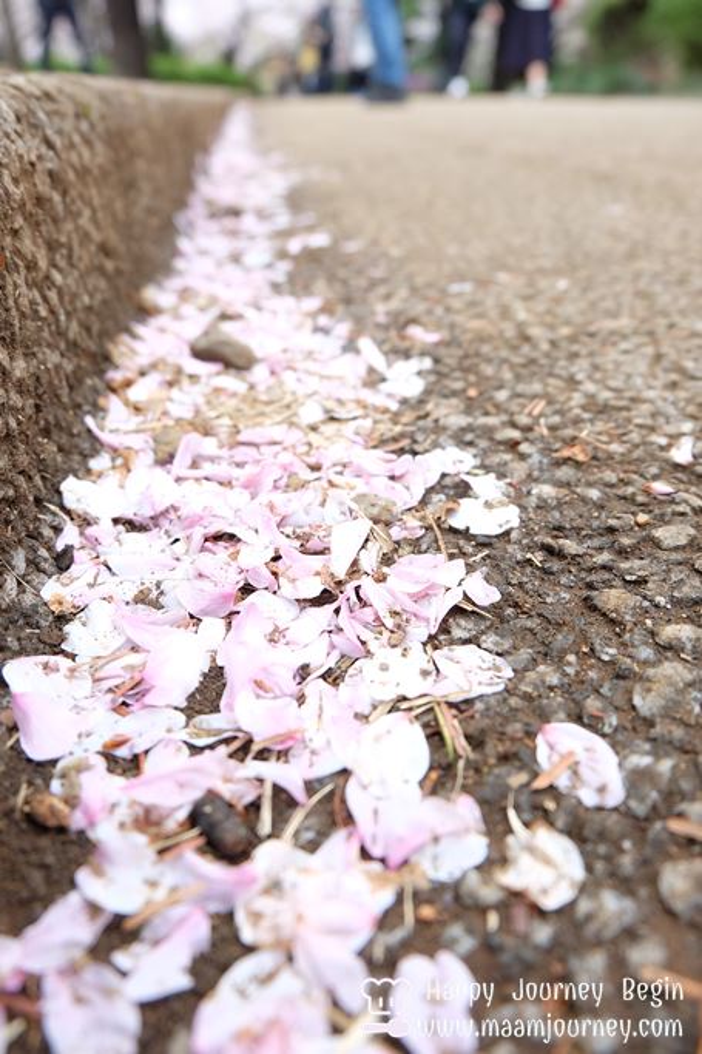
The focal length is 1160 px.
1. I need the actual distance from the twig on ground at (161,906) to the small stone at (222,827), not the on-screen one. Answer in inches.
0.5 in
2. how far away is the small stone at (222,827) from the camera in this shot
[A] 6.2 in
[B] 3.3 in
A
